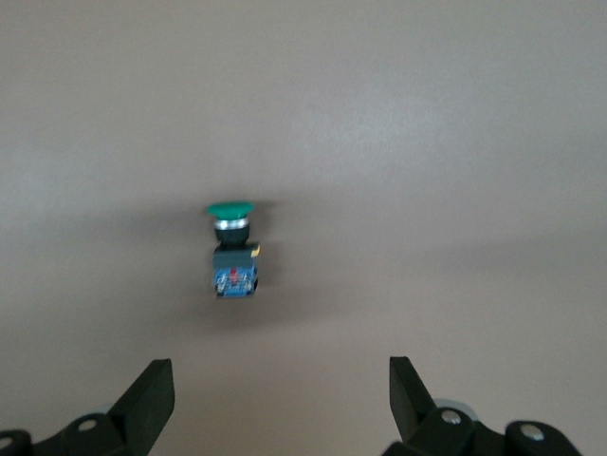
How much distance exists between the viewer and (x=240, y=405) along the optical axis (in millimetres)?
352

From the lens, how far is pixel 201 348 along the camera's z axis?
0.34 metres

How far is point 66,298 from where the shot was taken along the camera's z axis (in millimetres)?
335

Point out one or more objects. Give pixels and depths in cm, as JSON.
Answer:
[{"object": "button", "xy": [232, 249], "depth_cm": 30.7}]

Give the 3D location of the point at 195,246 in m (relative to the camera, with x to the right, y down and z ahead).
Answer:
(-0.098, 0.015, 0.327)

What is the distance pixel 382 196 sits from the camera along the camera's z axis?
319 mm

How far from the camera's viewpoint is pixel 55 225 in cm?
32.4

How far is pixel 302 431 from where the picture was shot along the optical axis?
357 millimetres

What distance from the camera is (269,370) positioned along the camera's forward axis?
0.35 m

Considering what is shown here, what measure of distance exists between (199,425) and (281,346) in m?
0.12

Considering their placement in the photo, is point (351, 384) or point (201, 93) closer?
point (201, 93)

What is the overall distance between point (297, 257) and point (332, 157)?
93mm

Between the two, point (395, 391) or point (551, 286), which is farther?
point (551, 286)

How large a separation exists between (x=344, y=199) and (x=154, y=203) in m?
0.17

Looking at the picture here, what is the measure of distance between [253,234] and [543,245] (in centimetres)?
26.0

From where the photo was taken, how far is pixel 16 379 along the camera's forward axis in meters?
0.35

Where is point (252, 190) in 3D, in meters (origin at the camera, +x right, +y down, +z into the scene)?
(-0.046, -0.034, 0.319)

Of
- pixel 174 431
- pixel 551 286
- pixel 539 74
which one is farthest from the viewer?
pixel 174 431
